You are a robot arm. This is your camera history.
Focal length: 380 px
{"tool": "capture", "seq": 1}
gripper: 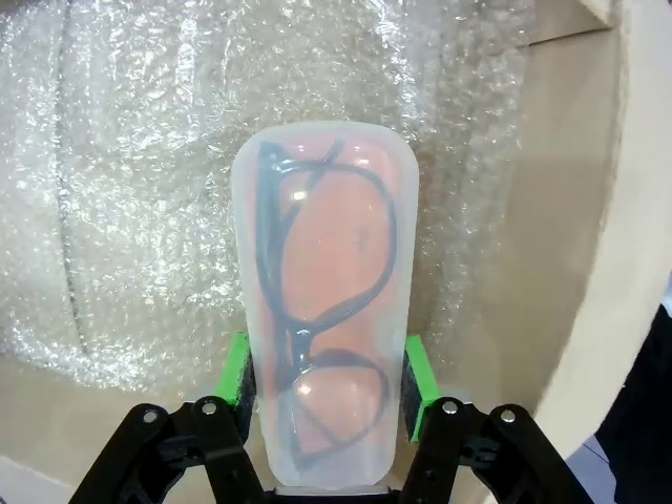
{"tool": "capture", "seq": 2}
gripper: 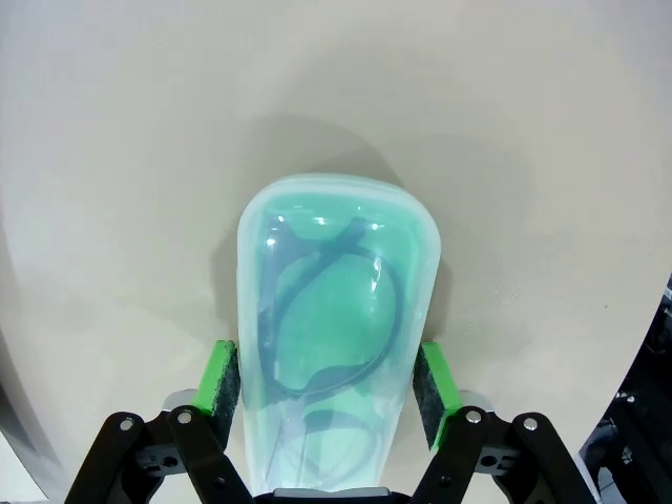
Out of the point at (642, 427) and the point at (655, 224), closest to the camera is the point at (655, 224).
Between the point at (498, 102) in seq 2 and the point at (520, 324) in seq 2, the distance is 9.1 cm.
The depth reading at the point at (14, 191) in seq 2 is 12.9 cm.
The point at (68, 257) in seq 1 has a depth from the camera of 19.1 cm.
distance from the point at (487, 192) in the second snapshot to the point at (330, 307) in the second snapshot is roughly 6.8 cm
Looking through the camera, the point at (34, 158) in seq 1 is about 16.8 cm away.
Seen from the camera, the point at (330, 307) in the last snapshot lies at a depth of 12.1 cm.
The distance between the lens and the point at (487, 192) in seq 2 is 12.5 cm.
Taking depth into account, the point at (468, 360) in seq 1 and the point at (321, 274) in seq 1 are 9.4 cm apart.
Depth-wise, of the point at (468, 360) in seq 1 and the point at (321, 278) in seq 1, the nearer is the point at (321, 278) in seq 1.
